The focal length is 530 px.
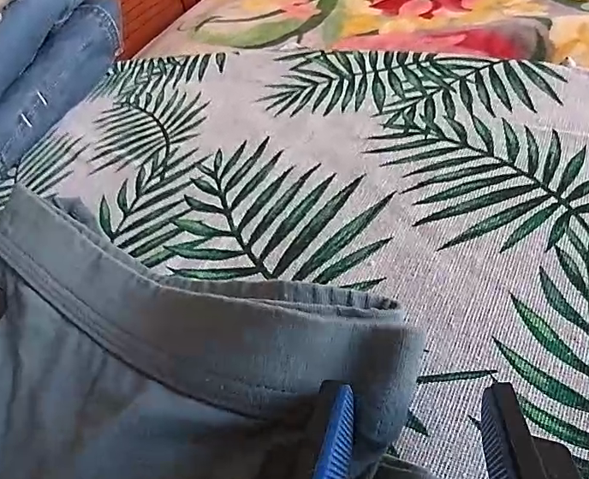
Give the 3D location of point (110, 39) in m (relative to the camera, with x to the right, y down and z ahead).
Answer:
(-0.152, -0.155, 0.386)

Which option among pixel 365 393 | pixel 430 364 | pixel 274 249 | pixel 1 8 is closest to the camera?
pixel 365 393

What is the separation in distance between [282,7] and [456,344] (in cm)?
106.1

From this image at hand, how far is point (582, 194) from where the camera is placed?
0.18 metres

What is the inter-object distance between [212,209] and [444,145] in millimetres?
103

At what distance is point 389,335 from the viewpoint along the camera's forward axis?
13.2 centimetres

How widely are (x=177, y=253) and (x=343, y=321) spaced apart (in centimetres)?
10.0

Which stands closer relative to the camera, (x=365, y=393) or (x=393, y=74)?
(x=365, y=393)

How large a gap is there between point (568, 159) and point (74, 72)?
1.090 ft

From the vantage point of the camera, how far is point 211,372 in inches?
5.84

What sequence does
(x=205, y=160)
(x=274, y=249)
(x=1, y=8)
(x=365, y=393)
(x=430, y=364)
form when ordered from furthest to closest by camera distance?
(x=1, y=8), (x=205, y=160), (x=274, y=249), (x=430, y=364), (x=365, y=393)

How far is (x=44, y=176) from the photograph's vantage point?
308mm

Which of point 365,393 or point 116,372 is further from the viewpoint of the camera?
point 116,372

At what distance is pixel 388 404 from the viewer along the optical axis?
126 millimetres

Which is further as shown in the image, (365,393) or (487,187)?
(487,187)

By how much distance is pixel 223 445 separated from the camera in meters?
0.14

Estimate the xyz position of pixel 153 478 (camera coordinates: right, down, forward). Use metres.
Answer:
(-0.042, 0.065, 0.136)

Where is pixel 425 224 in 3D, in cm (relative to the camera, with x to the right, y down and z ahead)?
(4.7, -0.6, 19.0)

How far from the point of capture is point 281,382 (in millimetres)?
138

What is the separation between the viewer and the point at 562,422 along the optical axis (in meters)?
0.12

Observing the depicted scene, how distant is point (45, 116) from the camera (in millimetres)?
343

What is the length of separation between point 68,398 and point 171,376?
0.04m

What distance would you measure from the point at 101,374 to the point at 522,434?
131 millimetres
